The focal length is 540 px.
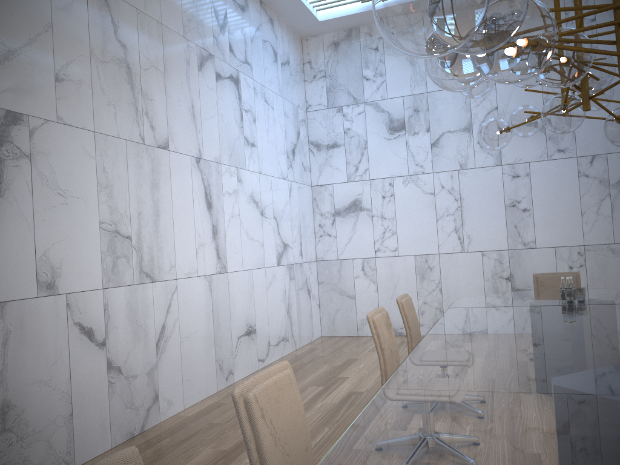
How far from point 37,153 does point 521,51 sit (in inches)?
129

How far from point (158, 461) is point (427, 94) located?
6.51 m

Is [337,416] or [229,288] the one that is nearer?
[337,416]

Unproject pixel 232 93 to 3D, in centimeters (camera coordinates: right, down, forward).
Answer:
(-95, -169, 653)

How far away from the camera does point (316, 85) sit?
29.3ft

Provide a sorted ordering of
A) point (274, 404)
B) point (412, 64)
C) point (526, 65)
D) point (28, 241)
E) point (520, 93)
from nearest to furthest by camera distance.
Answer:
point (526, 65) < point (274, 404) < point (28, 241) < point (520, 93) < point (412, 64)

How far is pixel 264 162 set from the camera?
23.8ft

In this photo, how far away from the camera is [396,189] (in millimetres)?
8466

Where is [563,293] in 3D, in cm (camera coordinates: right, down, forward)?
(231, 55, 488)

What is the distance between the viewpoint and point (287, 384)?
2144mm

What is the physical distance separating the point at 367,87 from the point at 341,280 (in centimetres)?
315

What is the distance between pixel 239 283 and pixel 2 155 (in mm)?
3291

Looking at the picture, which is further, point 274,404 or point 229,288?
point 229,288

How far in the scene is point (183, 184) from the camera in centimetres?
540

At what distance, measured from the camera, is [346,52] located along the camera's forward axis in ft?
28.8

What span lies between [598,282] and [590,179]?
1439 mm

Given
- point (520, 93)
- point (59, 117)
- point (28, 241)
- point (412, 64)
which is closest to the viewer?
point (28, 241)

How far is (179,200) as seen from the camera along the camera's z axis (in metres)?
5.32

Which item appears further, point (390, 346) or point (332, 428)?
point (332, 428)

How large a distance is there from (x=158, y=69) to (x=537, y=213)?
5562 millimetres

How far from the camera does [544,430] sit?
1.70m

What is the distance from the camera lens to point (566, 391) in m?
2.09

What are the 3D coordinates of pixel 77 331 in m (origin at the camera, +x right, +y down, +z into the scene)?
(-1.71, 0.73, 3.96)
